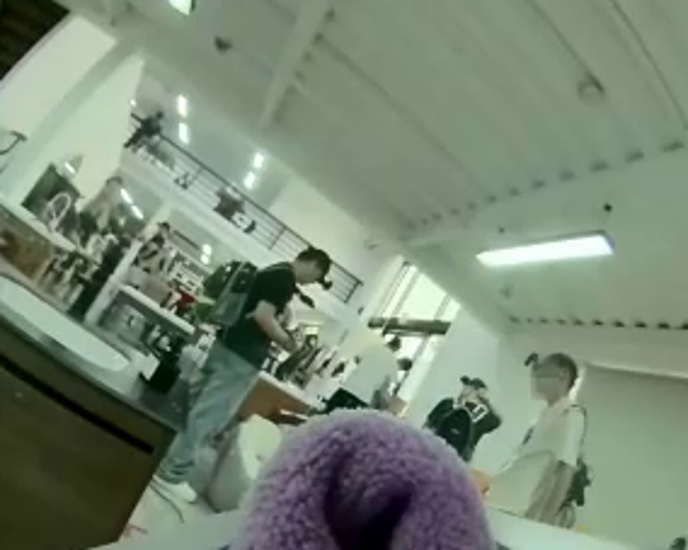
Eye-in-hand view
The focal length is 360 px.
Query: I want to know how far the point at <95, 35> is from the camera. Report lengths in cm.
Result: Depth: 334.1 cm.
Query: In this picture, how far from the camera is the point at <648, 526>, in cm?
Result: Depth: 205.9 cm.
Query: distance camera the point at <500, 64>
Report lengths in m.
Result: 1.870 m, roughly.
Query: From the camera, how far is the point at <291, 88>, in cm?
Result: 306.5 cm.
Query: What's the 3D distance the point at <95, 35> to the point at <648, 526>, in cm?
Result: Somewhere around 723.4 cm.
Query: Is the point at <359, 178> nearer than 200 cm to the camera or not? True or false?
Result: false
